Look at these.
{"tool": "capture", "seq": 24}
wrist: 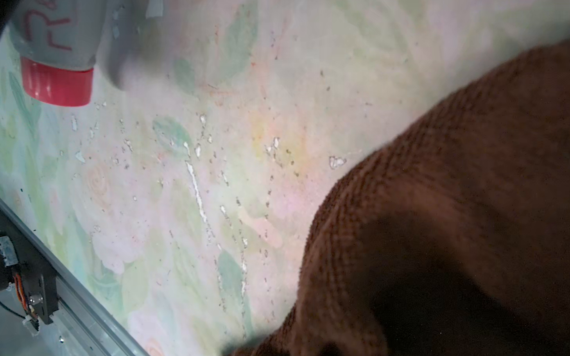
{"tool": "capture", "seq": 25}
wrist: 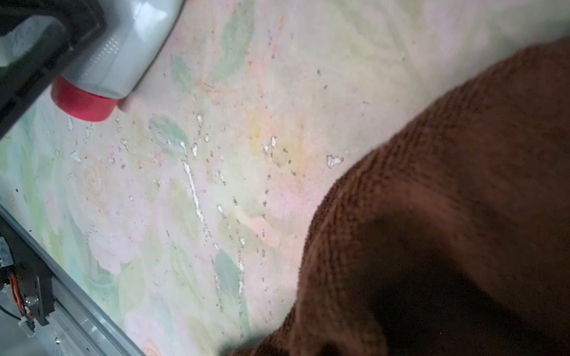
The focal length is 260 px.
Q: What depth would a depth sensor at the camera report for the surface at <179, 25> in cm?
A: 14.2 centimetres.
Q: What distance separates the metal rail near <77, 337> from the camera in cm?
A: 30.8 centimetres.
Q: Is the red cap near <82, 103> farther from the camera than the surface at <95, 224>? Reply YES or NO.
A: NO.
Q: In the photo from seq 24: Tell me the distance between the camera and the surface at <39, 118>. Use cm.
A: 27.6 centimetres.
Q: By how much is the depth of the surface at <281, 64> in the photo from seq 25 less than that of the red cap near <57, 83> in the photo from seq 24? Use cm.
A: 4.7 centimetres.
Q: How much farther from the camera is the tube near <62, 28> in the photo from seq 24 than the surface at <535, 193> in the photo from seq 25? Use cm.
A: 8.1 centimetres.
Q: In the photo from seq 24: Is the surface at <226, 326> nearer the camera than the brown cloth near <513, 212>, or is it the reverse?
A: The brown cloth near <513, 212>.
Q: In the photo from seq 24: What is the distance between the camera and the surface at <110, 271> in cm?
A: 23.8 centimetres.
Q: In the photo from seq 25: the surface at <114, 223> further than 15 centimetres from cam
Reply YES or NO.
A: YES.
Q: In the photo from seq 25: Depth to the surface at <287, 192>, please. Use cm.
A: 11.6 centimetres.
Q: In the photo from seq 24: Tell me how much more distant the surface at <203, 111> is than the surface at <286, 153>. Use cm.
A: 2.7 centimetres.
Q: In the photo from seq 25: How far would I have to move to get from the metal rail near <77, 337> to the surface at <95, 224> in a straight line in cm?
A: 15.7 centimetres.
